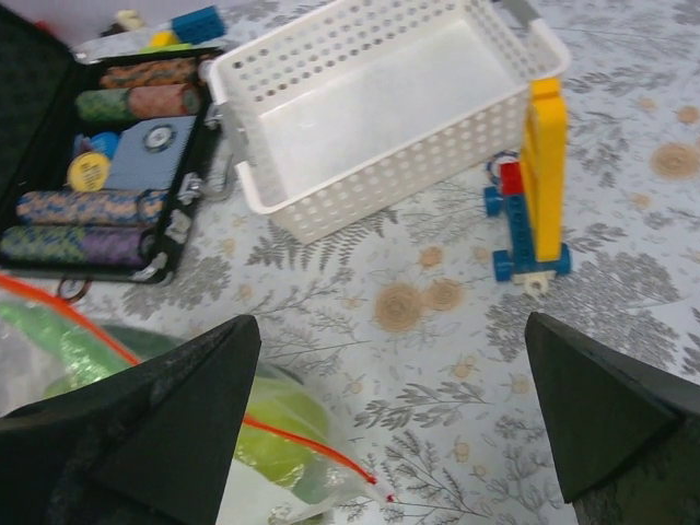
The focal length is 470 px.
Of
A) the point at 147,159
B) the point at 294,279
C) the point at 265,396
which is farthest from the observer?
the point at 147,159

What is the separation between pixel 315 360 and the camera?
0.418 m

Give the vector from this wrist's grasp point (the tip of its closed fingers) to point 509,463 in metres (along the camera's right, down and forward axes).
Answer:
(0.105, 0.129, 0.190)

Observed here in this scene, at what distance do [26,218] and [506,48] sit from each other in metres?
0.537

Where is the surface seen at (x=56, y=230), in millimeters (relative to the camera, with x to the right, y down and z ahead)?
(-299, -33, 510)

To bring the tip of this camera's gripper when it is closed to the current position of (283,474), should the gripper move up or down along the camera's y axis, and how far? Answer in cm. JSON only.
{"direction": "down", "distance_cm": 8.7}

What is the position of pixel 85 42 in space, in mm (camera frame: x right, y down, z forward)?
(-396, -332, 750)

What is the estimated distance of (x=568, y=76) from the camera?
465 millimetres

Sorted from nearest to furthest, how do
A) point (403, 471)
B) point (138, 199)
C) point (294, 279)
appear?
point (403, 471)
point (294, 279)
point (138, 199)

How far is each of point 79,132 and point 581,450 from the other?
2.160 feet

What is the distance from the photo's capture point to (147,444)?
0.088 metres

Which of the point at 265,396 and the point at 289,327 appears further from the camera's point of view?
the point at 289,327

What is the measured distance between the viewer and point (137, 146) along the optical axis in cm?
55.9

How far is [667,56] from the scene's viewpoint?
0.441 m

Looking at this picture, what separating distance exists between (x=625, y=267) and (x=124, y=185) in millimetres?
509

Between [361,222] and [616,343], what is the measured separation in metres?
0.248

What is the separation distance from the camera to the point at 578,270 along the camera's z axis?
38.2 cm

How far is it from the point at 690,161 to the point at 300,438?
402 millimetres

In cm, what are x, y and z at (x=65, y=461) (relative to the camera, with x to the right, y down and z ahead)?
(-3.9, 2.7, 6.8)

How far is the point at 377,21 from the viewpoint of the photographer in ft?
1.678

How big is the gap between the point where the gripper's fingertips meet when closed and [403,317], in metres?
0.265

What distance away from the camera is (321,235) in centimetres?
45.8

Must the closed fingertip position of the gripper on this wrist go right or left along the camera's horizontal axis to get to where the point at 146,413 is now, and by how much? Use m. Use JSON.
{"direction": "left", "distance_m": 0.050}

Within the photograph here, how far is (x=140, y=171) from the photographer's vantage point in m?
0.540

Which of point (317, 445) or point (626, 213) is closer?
point (317, 445)

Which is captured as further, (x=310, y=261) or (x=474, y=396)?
(x=310, y=261)

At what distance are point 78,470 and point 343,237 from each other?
39.6cm
